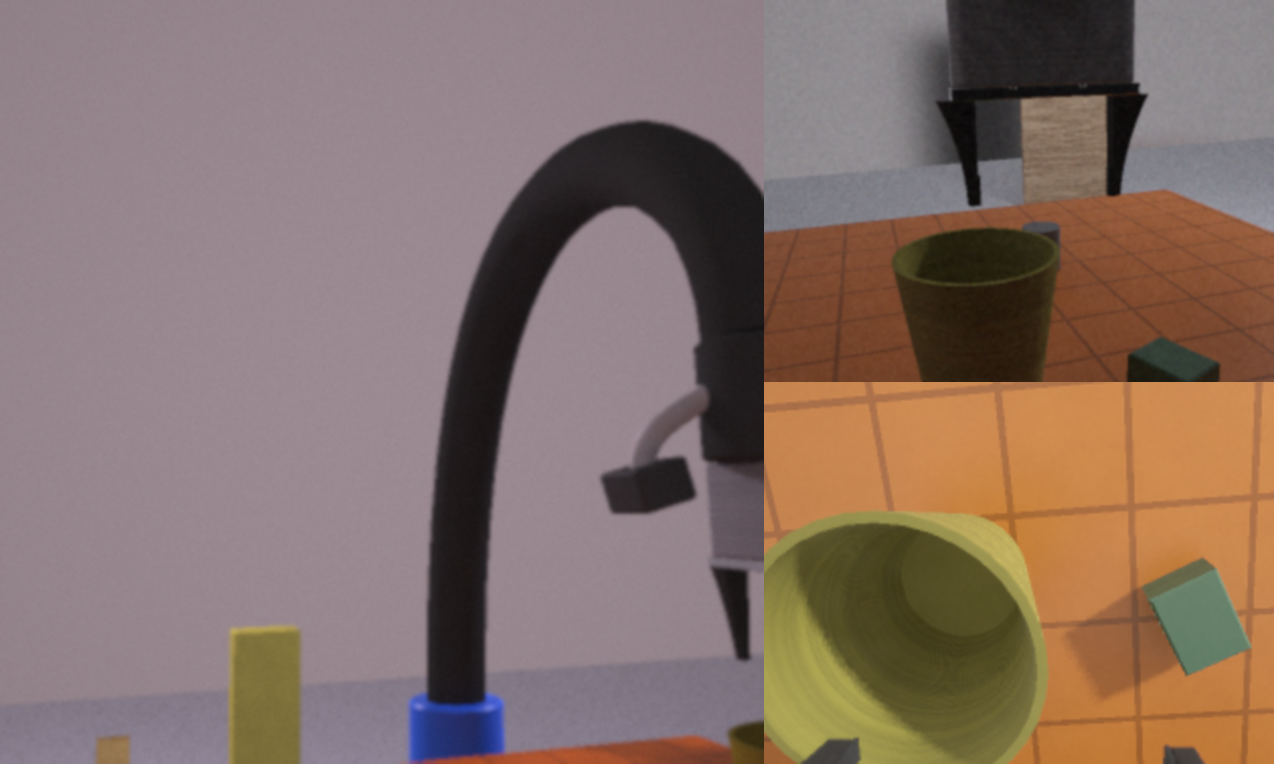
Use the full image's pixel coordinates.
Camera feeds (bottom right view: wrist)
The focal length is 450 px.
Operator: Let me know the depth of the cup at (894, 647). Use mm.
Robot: 192
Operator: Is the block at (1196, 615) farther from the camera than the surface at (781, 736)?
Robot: Yes.
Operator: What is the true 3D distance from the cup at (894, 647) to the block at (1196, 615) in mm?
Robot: 128
